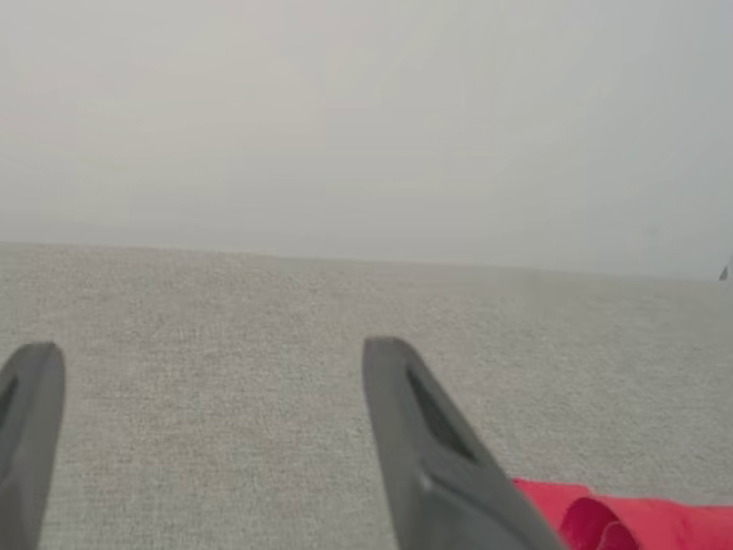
**How far back from the spot at pixel [245, 315] is the spot at pixel [426, 168] along the optical axis (m)?**
0.298 meters more distance.

**How far back from the lens is the spot at pixel [289, 183] (m)?**
The camera is 0.645 meters from the spot at pixel [289, 183].

**Work out how far the spot at pixel [245, 529] is from the camera's viewpoint. In m, please.**
About 0.261 meters.

**Which sits closer to the camera, the spot at pixel [285, 281] or the spot at pixel [716, 543], in this frame?**
The spot at pixel [716, 543] is in front.

**What's the range from the camera to the spot at pixel [280, 231] (m)?**
That's 0.666 meters.

**What is the distance between the spot at pixel [245, 529] and the spot at pixel [289, 183], measured point to point (m)?**
~0.420 meters

**Any idea how far the spot at pixel [285, 281] is from the spot at pixel [280, 231] (m)?**
They're about 0.250 meters apart.

**Kindly provide the distance between the spot at pixel [245, 315] and the spot at pixel [716, 543]. In m, please.**
Somewhere around 0.221 meters.

